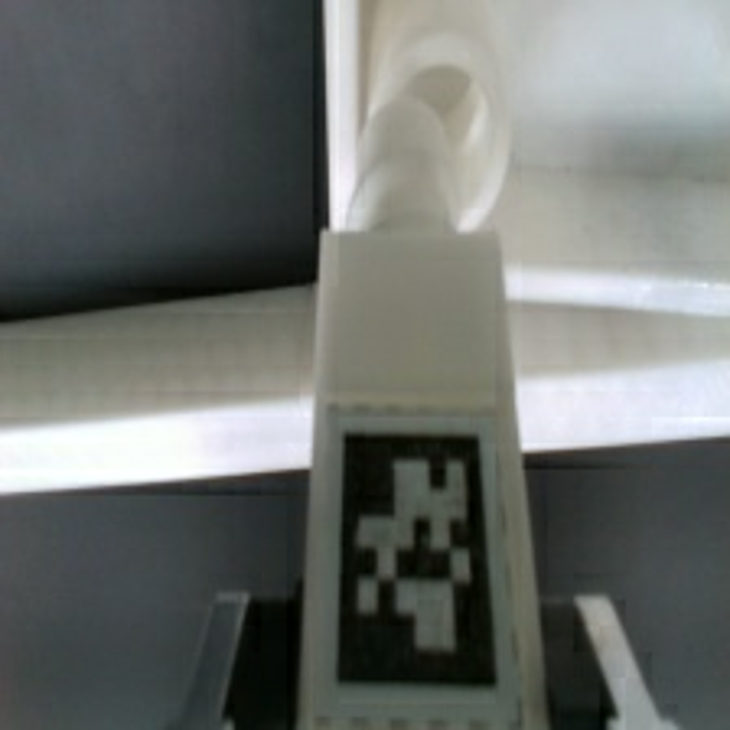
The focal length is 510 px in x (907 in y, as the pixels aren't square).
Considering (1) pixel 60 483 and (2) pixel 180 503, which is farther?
(2) pixel 180 503

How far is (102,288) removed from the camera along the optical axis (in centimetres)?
18.6

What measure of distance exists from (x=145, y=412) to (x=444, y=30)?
0.389 ft

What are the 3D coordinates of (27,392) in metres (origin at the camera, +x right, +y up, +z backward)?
(-0.118, -0.006, -0.177)

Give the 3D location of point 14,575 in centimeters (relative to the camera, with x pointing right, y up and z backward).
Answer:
(-19.2, -6.5, -27.7)

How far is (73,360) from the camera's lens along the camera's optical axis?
18.1cm

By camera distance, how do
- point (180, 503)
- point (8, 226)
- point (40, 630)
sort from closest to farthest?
point (8, 226) < point (180, 503) < point (40, 630)

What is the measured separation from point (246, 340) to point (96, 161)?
0.056 metres

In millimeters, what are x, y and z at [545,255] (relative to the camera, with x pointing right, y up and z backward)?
(49, 16, -145)

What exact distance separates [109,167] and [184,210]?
0.077 ft

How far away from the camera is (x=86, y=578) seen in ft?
0.905

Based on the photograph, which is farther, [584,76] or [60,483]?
[60,483]

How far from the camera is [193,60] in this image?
15.0 centimetres

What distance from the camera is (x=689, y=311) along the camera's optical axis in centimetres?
15.2

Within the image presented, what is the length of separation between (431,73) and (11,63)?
0.124m

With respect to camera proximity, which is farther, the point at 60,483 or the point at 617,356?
the point at 60,483

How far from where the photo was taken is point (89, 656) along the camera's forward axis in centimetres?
31.5

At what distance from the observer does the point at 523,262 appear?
14.3 cm

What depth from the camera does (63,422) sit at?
6.81 inches

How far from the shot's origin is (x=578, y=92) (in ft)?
0.479

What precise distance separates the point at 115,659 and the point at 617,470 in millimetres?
289

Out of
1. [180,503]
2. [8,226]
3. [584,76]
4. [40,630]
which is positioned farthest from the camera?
[40,630]
